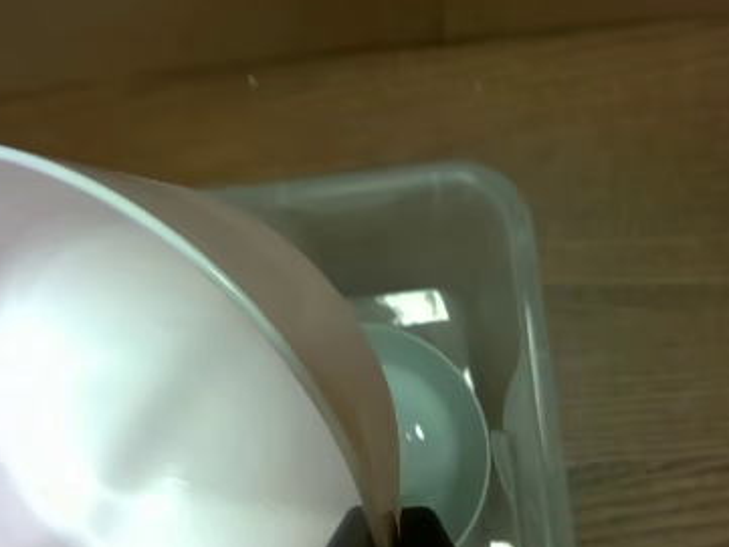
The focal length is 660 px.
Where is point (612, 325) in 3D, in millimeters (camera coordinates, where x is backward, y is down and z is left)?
(-352, 29, -135)

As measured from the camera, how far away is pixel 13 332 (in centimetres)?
13.2

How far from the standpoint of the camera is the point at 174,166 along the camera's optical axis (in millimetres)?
408

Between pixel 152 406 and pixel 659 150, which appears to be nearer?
pixel 152 406

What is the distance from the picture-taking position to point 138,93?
16.69 inches

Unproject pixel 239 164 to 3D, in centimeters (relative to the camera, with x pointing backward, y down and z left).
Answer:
(-40.4, -6.6, 7.6)

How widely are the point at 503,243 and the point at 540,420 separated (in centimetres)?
6.4

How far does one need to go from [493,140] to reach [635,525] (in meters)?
0.23

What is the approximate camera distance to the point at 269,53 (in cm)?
41.0

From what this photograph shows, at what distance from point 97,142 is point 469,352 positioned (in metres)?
0.27

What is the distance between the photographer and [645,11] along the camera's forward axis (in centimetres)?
38.7

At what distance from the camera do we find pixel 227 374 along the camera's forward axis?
0.416 feet

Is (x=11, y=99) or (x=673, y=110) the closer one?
(x=673, y=110)

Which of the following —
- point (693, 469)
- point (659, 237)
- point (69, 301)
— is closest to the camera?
point (69, 301)

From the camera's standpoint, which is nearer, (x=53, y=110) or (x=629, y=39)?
(x=629, y=39)

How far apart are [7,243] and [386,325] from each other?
0.26m

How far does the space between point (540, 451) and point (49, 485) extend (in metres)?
0.15

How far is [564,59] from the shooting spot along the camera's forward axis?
397mm

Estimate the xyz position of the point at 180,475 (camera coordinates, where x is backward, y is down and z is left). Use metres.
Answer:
(-0.136, 0.042, 0.038)

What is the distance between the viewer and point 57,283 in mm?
125

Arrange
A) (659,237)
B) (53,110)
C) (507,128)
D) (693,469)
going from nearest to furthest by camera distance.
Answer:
(693,469), (659,237), (507,128), (53,110)

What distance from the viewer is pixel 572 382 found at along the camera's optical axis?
0.35 m

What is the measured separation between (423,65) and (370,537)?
36.6 cm
